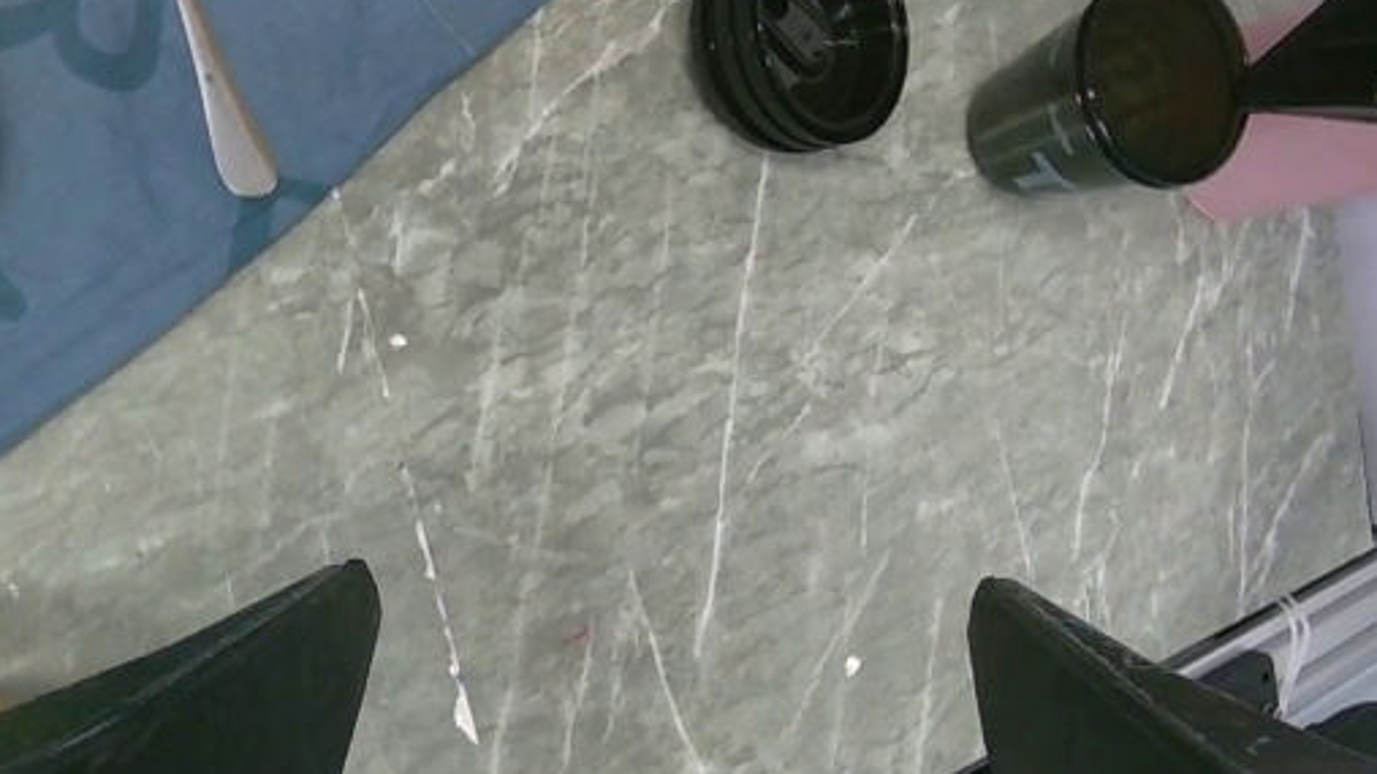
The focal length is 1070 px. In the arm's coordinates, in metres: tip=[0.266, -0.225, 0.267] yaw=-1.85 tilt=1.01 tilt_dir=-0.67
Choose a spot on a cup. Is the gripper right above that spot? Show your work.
Cup: pixel (1128, 96)
Going straight down, the gripper lands at: (314, 527)
Gap right in the image: about 0.301 m
Gap up in the image: about 0.181 m
Image right, in the arm's axes = (cos(yaw), sin(yaw)) = (cos(-1.85), sin(-1.85)) = (-0.276, -0.961)
Image up, in the arm's axes = (-sin(yaw), cos(yaw)) = (0.961, -0.276)
Move = gap right * image right + gap up * image up = 0.301 * (-0.276, -0.961) + 0.181 * (0.961, -0.276) = (0.091, -0.339) m
Target = tip + move = (0.266, -0.225) + (0.091, -0.339) = (0.357, -0.564) m
Length of the move = sqrt(0.091^2 + (-0.339)^2) = 0.351 m
Lined up (within 0.02 m)? 0.351 >= 0.02, so no
